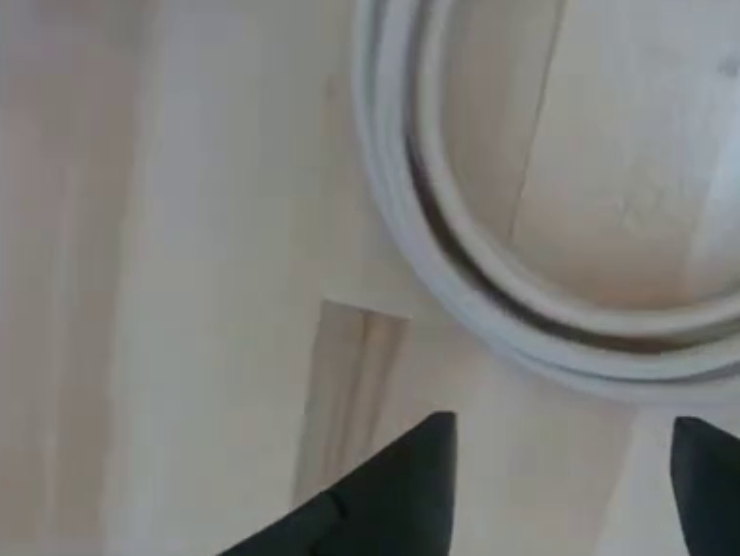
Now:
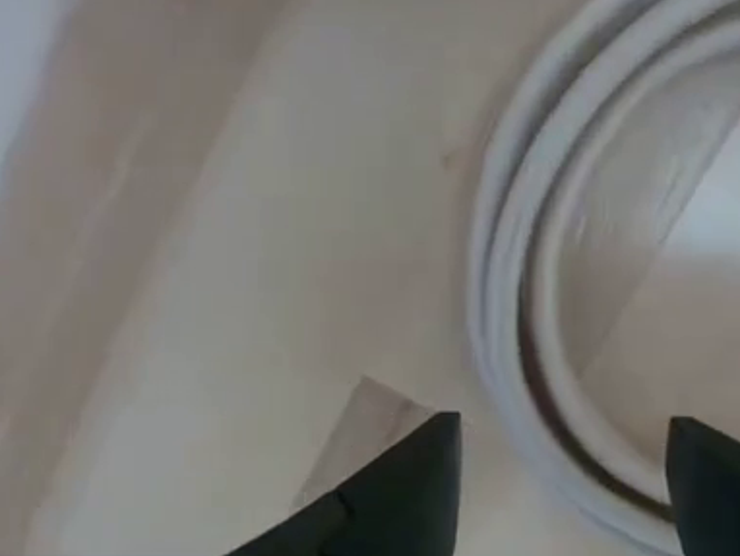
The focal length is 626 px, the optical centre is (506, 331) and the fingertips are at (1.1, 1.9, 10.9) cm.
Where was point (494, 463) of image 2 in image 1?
[447, 341]
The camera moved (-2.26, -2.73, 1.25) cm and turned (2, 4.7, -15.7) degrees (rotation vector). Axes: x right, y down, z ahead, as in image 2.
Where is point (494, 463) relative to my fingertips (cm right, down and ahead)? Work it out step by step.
Match in image 1: (447, 341)
Lens distortion: small
With the camera's turn undone = (447, 341) rotated by (-2, -4.7, 15.7) degrees = (392, 339)
Disparity in y = 339 − 463 = -124 px
Pixels from centre = 339 − 331 = 8 px
Depth = (focal length × move down − pixels from centre × move ahead) / disparity = (626 × (-2.73) − 8 × 1.25) / (-124) = (-1708.98 − 10) / (-124) = -1718.98 / (-124) = 13.9 cm
Right of the camera = (x − centre x) × depth / focal length = (494 − 506) × 13.9 / 626 = -0.3 cm
Down from the camera = (y − centre y) × depth / focal length = (463 − 331) × 13.9 / 626 = 2.9 cm
From the fingertips = (right, down, depth) − fingertips = (-0.3, 2.9, 13.9) − (1.1, 1.9, 10.9) = (-1.4, 1.0, 3.0) cm
Between the fingers? no
